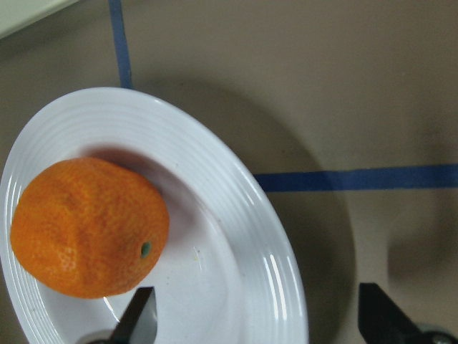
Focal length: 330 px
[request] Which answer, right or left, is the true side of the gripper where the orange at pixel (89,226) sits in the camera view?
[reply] Left.
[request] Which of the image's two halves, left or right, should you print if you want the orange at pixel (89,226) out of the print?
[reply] Right.
